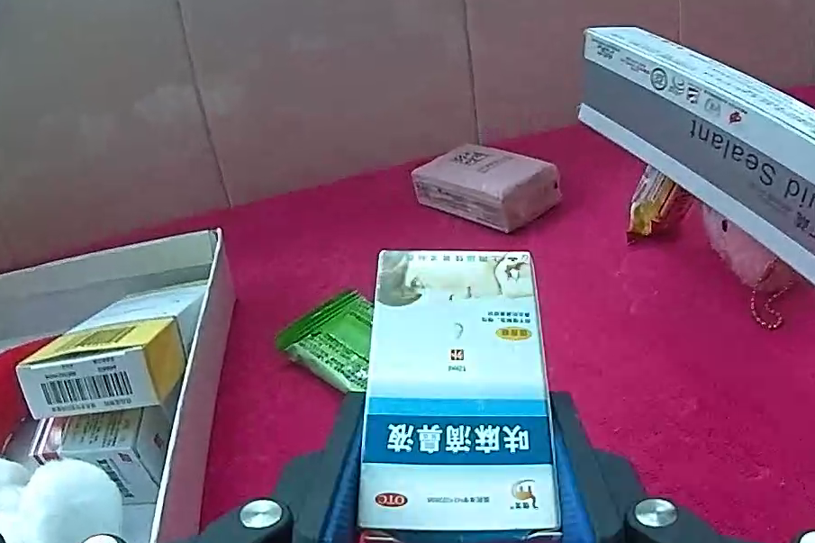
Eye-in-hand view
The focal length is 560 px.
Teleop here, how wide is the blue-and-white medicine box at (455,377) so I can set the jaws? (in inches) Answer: Looks like 1.4 in.
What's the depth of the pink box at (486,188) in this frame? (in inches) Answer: Roughly 11.3 in from the viewpoint.
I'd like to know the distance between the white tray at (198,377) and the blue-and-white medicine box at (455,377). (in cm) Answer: 12.2 cm or so.
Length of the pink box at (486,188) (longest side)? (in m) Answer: Around 0.084 m, longest side.
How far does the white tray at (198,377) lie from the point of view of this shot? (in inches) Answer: Depth: 7.2 in.
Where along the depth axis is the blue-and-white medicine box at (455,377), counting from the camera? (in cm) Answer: Maybe 10.6 cm.
